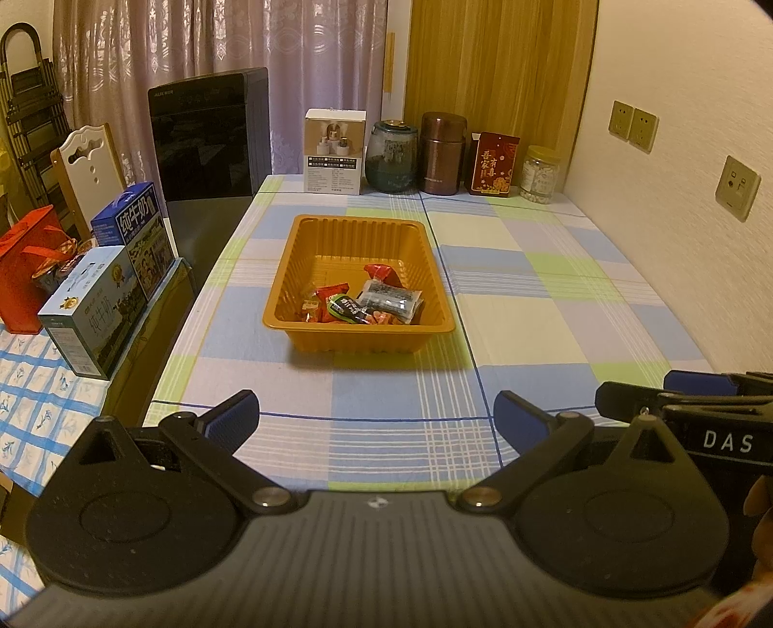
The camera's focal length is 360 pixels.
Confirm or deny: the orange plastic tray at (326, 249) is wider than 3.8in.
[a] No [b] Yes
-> b
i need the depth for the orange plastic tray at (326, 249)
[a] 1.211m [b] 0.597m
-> b
